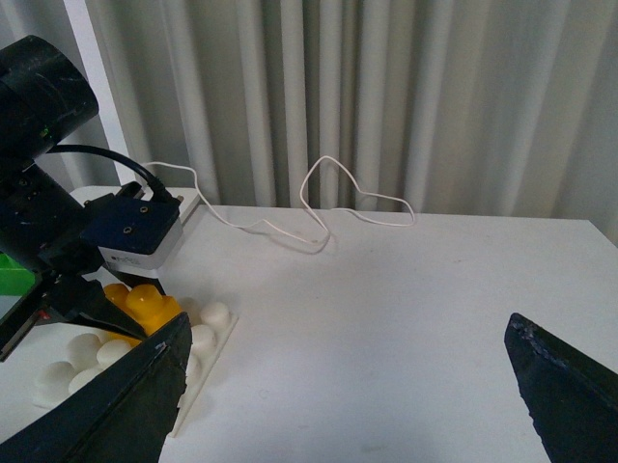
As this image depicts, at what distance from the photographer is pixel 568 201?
604mm

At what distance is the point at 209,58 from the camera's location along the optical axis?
55.2 centimetres

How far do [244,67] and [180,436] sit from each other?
45.6cm

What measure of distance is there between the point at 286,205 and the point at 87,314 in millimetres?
410

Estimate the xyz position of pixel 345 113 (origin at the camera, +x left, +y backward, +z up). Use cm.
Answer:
(-5.1, -54.8, 17.6)

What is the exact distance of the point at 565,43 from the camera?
47.2 cm

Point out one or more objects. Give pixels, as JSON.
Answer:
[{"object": "white cable", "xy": [325, 157]}]

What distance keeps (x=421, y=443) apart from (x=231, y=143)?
498 mm

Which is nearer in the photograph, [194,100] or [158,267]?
[158,267]

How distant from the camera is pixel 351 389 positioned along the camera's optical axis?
0.315 meters

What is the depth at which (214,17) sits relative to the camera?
52.3 centimetres

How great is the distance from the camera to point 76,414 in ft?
0.213

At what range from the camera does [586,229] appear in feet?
1.735

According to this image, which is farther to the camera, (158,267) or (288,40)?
(288,40)

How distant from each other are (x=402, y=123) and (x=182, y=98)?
325 millimetres

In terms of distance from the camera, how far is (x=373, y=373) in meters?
0.327

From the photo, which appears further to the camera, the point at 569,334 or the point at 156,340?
the point at 569,334

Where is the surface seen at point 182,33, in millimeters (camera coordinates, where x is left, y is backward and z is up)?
(173, -518, 276)
